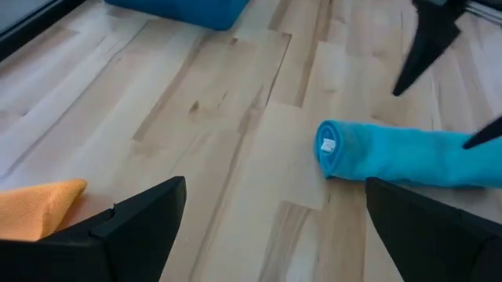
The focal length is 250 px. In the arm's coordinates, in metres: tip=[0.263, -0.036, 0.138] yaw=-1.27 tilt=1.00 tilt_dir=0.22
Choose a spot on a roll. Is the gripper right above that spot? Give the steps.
Roll: pixel (393, 153)
Where the gripper would land: (247, 260)
Gap right in the picture: about 0.138 m
Gap up in the picture: about 0.090 m
Picture right, in the arm's axes = (cos(yaw), sin(yaw)) = (cos(-1.27), sin(-1.27)) = (0.296, -0.955)
Picture up, in the arm's axes = (-sin(yaw), cos(yaw)) = (0.955, 0.296)
Move = gap right * picture right + gap up * picture up = 0.138 * (0.296, -0.955) + 0.090 * (0.955, 0.296) = (0.127, -0.105) m
Goal = tip + move = (0.263, -0.036) + (0.127, -0.105) = (0.390, -0.141) m
Distance to move = sqrt(0.127^2 + (-0.105)^2) = 0.165 m
Lined up (within 0.02 m)? 0.165 >= 0.02, so no
